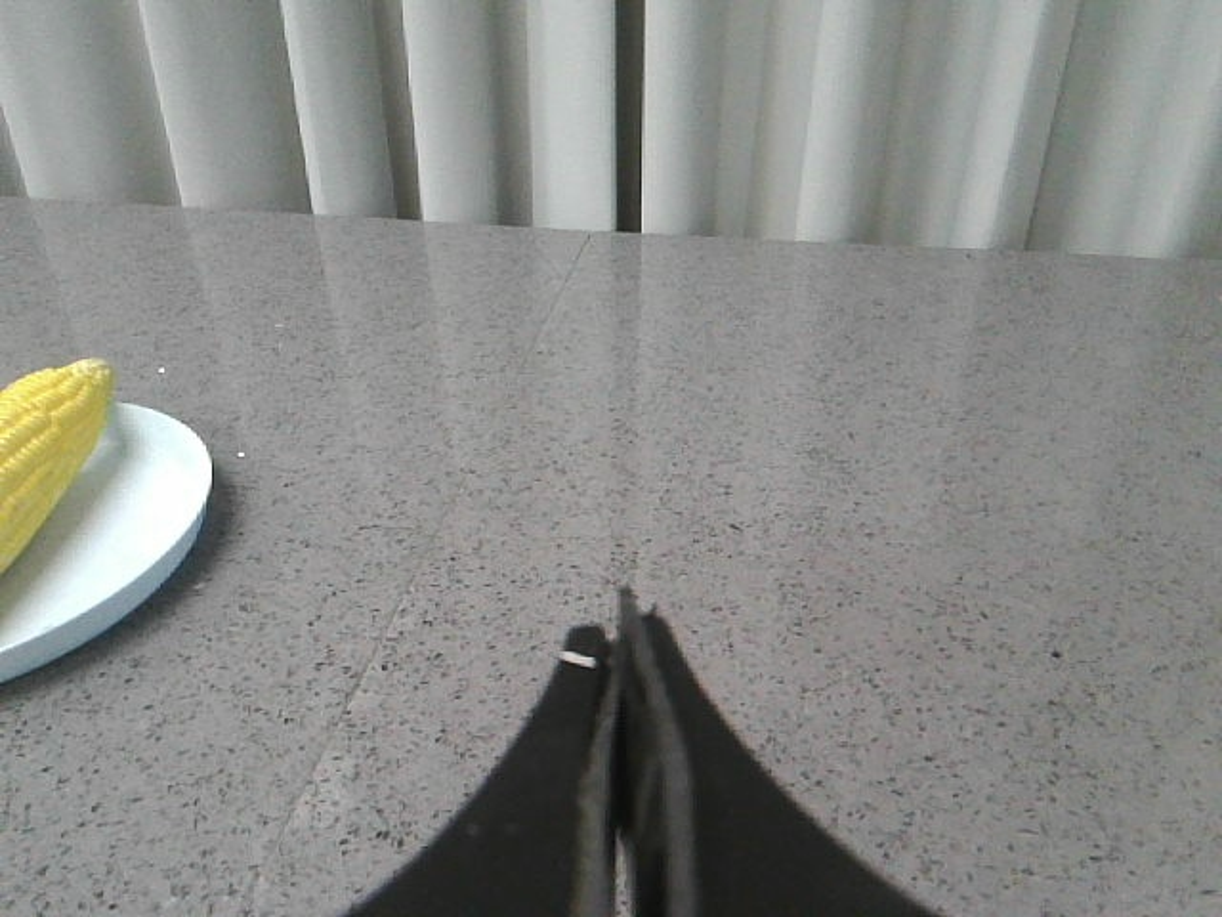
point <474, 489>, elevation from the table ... 0.0 centimetres
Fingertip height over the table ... 15.0 centimetres
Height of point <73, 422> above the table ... 3.7 centimetres
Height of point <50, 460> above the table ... 3.3 centimetres
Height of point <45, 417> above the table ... 4.3 centimetres
